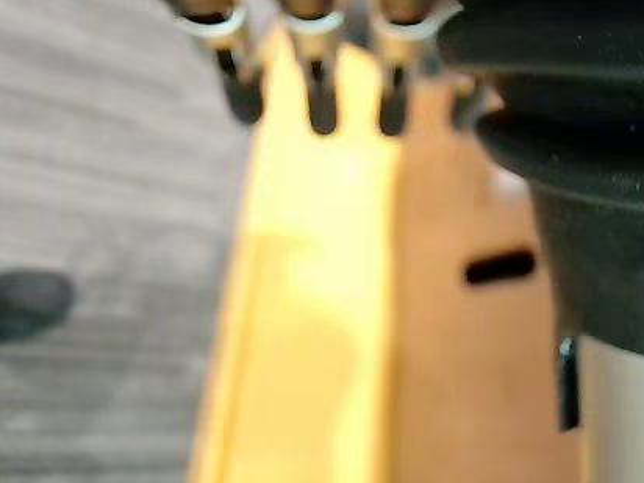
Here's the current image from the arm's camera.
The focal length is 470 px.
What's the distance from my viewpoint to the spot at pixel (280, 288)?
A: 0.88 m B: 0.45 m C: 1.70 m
B: 0.45 m
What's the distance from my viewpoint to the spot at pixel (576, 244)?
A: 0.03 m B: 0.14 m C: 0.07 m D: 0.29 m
C: 0.07 m
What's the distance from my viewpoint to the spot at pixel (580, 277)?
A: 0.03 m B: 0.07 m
B: 0.07 m
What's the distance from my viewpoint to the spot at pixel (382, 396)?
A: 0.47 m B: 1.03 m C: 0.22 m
A: 0.47 m
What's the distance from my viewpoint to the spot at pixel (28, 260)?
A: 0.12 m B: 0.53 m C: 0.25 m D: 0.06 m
B: 0.53 m
